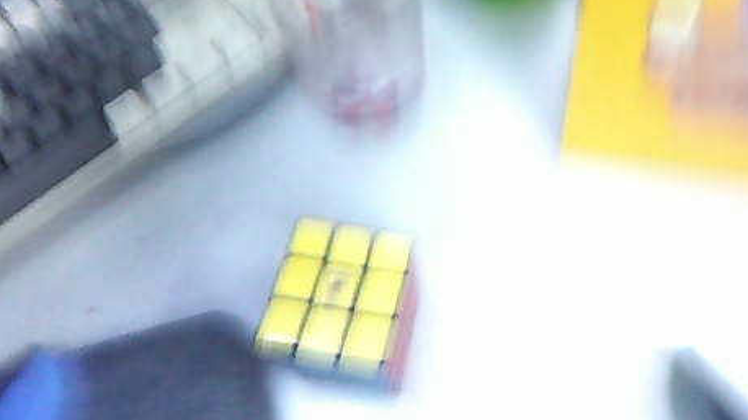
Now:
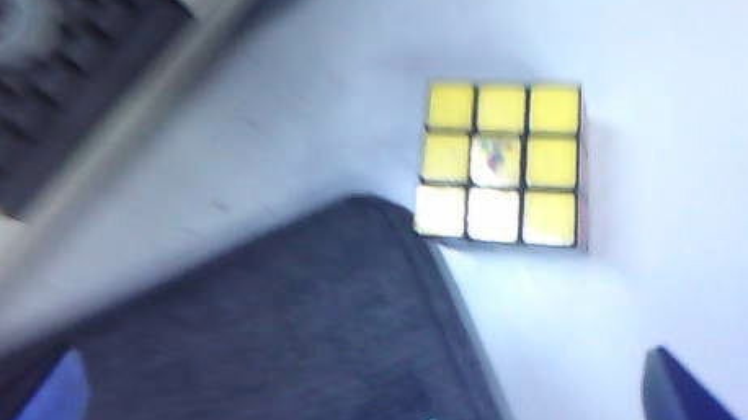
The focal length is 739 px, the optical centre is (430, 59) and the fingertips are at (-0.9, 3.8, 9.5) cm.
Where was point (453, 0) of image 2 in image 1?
[337, 166]
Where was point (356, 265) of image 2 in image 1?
[199, 375]
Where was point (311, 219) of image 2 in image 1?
[166, 335]
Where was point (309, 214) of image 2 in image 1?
[166, 330]
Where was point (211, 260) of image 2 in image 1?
[71, 351]
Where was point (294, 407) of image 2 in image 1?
out of view
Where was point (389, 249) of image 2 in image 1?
[230, 366]
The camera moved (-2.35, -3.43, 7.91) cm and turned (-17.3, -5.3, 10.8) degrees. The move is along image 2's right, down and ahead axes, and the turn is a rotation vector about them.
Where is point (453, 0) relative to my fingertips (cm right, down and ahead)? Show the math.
Same point in image 1: (337, 166)
Lens distortion: small
Without the rotation = (337, 166) rotated by (17.3, 5.3, -10.8) degrees = (406, -49)
Shift in y = -49 - 0 = -49 px
Pixels from centre = -49 - 59 = -108 px
Depth = (focal length * move down - pixels from centre * move ahead) / shift = (739 * (-3.43) - (-108) * 7.91) / (-49) = (-2534.77 - (-854.28)) / (-49) = -1680.49 / (-49) = 34.3 cm
Right of the camera = (x - centre x) * depth / focal length = (453 - 430) * 34.3 / 739 = 1.1 cm
Down from the camera = (y - centre y) * depth / focal length = (0 - 59) * 34.3 / 739 = -2.7 cm
Offset = (right, down, depth) - fingertips = (1.1, -2.7, 34.3) - (-0.9, 3.8, 9.5) = (2.0, -6.5, 24.8) cm
Between the fingers? no
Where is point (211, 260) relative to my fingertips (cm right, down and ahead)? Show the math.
Same point in image 1: (71, 351)
Lens distortion: small
Without the rotation = (71, 351) rotated by (17.3, 5.3, -10.8) degrees = (209, 157)
Shift in y = 157 - 260 = -103 px
Pixels from centre = 157 - 59 = 98 px
Depth = (focal length * move down - pixels from centre * move ahead) / shift = (739 * (-3.43) - 98 * 7.91) / (-103) = (-2534.77 - 775.18) / (-103) = -3309.95 / (-103) = 32.1 cm
Right of the camera = (x - centre x) * depth / focal length = (211 - 430) * 32.1 / 739 = -9.5 cm
Down from the camera = (y - centre y) * depth / focal length = (260 - 59) * 32.1 / 739 = 8.7 cm
Offset = (right, down, depth) - fingertips = (-9.5, 8.7, 32.1) - (-0.9, 3.8, 9.5) = (-8.6, 4.9, 22.6) cm
Between the fingers? no
